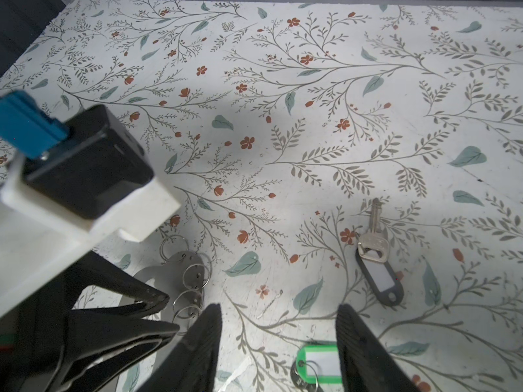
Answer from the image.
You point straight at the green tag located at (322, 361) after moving 33 millimeters to the right and 92 millimeters down.
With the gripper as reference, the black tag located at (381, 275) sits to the right.
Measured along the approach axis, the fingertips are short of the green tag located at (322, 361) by 31 millimeters.
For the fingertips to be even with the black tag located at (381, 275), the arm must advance 68 millimeters.
